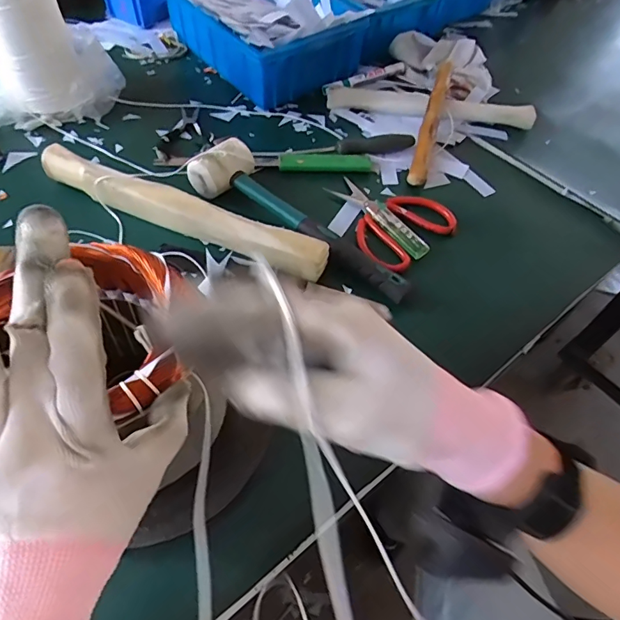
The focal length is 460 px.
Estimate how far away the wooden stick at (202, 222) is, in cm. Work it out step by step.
Edges: (40, 160), (326, 265)
True size parallel to the image plane: about 32.8 cm
Apparent size = sqrt((326 - 40)^2 + (265 - 160)^2) = 305 px
Distance = focal length * true size / apparent size = 460 * 32.8 / 305 = 49.5 cm
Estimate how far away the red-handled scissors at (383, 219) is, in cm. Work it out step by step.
Edges: (344, 176), (411, 263)
True size parallel to the image plane: about 12.9 cm
Apparent size = sqrt((411 - 344)^2 + (263 - 176)^2) = 110 px
Distance = focal length * true size / apparent size = 460 * 12.9 / 110 = 53.9 cm
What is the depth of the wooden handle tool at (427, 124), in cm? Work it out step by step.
Edges: (447, 60), (414, 186)
True size parallel to the image plane: about 17.6 cm
Apparent size = sqrt((447 - 414)^2 + (186 - 60)^2) = 130 px
Distance = focal length * true size / apparent size = 460 * 17.6 / 130 = 62.3 cm
